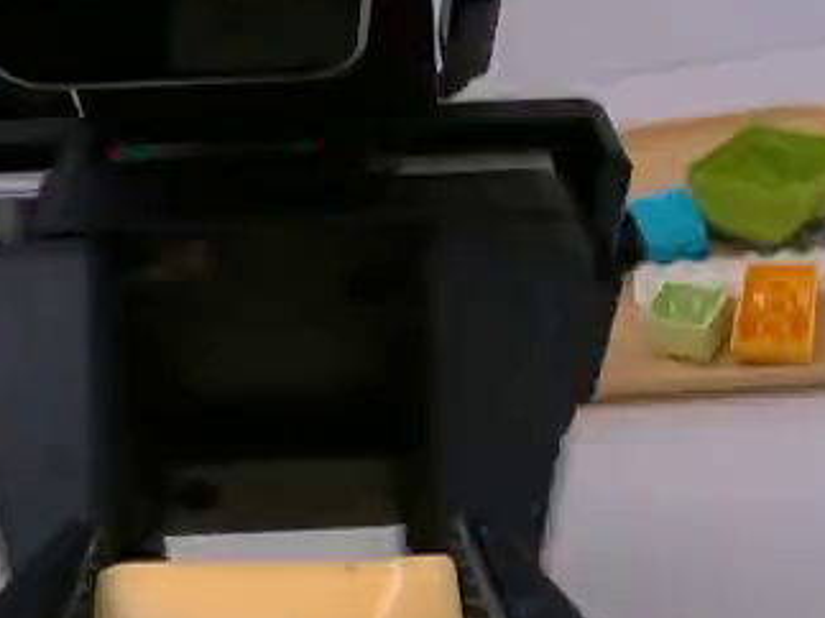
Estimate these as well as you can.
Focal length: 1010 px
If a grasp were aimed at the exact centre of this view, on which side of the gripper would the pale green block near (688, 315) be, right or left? Right
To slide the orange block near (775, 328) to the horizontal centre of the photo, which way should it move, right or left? Left
